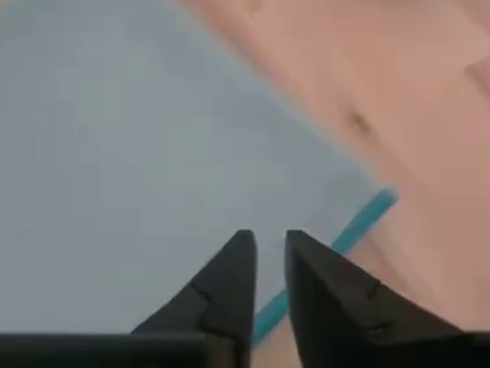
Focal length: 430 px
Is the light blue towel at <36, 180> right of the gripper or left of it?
Left, that's it.
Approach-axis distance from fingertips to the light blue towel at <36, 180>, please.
Around 64 mm to go.
